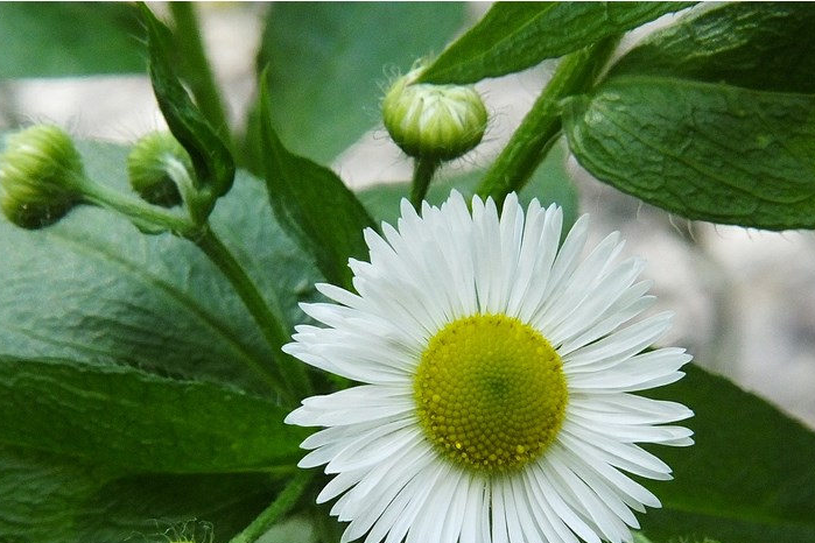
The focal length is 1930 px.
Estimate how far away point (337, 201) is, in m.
0.097
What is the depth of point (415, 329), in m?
0.092
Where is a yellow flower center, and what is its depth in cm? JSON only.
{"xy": [490, 393], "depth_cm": 9.2}
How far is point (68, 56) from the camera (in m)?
0.138
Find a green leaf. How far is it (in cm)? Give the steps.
Position in the image: (314, 204)
Edge pixels: (261, 82), (350, 284)
Size in pixels = sqrt((350 - 261)^2 + (284 - 82)^2) = 221 px
Physical size ≈ 1.1 cm
Distance = focal length * physical size / size in pixels = 1930 * 1.1 / 221 = 9.6 cm
